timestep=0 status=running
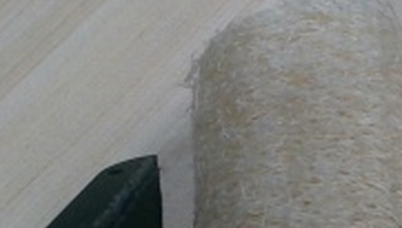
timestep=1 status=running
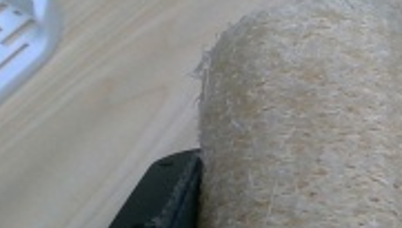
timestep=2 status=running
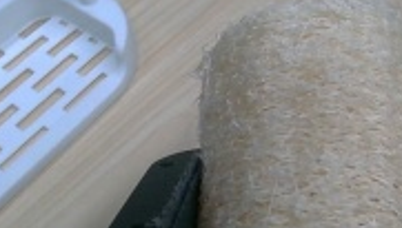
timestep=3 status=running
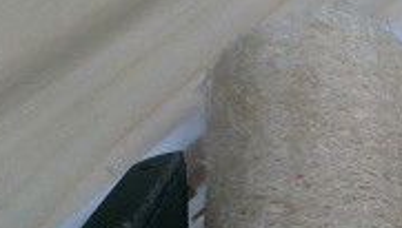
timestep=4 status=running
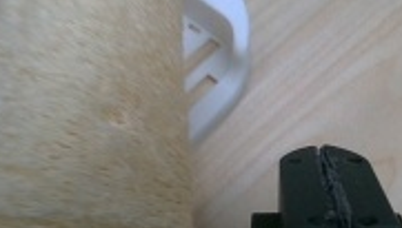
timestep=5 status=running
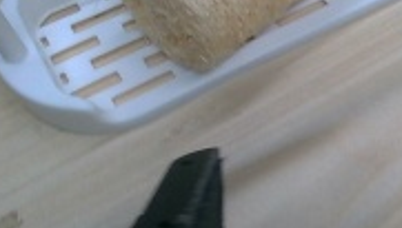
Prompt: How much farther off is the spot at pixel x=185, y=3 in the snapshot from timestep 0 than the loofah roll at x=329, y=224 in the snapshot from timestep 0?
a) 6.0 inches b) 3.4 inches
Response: b)

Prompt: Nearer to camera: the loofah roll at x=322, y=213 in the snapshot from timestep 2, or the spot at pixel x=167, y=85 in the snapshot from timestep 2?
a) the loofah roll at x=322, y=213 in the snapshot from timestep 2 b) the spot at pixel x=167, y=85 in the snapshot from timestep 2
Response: a)

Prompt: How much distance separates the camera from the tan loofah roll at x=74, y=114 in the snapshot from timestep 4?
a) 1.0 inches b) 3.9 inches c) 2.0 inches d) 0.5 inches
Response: b)

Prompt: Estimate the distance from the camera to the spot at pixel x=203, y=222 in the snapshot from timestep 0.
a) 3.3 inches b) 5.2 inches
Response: a)

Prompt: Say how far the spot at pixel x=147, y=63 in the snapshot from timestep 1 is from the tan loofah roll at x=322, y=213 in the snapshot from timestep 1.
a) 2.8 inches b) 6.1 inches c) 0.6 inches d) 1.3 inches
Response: b)

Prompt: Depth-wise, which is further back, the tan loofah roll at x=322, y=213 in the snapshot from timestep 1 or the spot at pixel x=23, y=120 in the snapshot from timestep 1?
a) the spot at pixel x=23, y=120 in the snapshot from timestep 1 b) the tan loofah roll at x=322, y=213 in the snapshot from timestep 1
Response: a)

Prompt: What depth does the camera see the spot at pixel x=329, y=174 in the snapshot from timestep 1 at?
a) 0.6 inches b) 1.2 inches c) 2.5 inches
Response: c)

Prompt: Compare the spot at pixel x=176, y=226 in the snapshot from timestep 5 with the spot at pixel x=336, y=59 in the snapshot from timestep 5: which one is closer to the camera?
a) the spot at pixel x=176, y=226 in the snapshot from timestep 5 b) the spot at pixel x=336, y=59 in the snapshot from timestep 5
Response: a)

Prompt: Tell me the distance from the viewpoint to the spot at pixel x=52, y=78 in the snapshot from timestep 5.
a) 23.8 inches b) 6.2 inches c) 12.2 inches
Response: b)

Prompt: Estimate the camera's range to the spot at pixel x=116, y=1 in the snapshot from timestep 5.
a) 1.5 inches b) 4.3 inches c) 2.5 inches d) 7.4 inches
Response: d)

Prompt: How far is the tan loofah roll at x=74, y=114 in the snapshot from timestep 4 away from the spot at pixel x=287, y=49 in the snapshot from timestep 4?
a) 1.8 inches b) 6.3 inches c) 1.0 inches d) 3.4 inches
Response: d)

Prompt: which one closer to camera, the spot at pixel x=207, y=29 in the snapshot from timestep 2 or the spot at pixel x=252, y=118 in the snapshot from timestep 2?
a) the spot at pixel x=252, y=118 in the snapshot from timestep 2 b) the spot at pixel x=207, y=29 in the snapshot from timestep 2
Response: a)

